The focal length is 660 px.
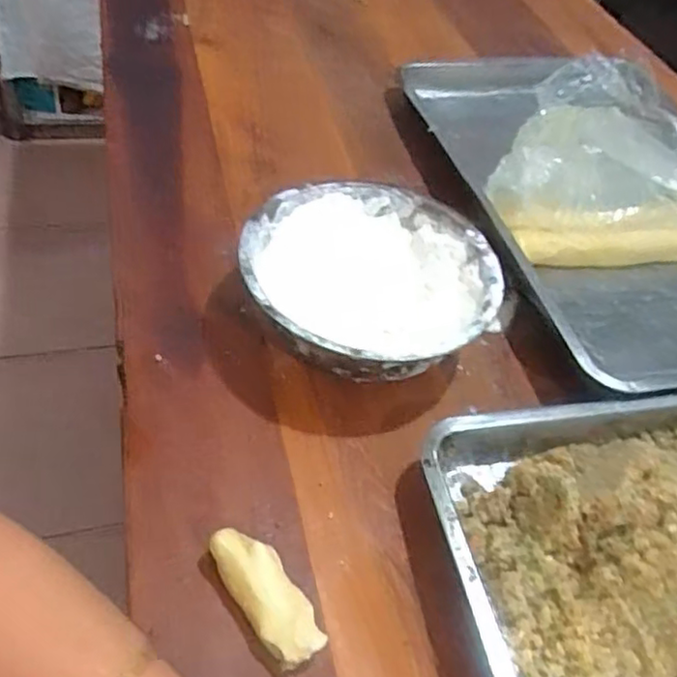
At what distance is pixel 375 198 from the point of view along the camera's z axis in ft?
2.11

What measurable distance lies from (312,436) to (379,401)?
0.07 metres

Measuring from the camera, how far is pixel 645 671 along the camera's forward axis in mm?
432

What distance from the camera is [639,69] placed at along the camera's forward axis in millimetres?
908

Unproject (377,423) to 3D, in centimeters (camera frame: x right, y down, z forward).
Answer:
(3.3, 7.1, 55.2)

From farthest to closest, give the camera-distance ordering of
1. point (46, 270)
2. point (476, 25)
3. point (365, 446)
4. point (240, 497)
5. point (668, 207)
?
point (46, 270)
point (476, 25)
point (668, 207)
point (365, 446)
point (240, 497)

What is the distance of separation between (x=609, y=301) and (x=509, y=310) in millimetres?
118

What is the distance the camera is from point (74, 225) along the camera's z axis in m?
1.67

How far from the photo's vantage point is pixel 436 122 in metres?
0.92

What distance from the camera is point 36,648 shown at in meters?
0.31

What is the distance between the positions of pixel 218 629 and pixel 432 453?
0.19 m

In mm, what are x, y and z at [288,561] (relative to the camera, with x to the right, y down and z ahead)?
(-35, 159, 468)

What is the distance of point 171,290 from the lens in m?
0.63

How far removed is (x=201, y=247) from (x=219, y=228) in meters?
0.04

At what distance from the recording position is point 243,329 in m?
0.61

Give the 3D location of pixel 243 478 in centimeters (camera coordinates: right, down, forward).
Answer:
(-7.2, 10.6, 49.9)

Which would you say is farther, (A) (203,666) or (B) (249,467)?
(B) (249,467)

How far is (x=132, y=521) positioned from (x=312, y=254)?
0.28 metres

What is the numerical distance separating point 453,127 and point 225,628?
73.0 cm

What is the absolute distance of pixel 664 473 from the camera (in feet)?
1.51

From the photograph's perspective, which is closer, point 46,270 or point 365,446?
point 365,446

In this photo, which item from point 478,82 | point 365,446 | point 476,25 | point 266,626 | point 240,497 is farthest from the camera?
point 476,25
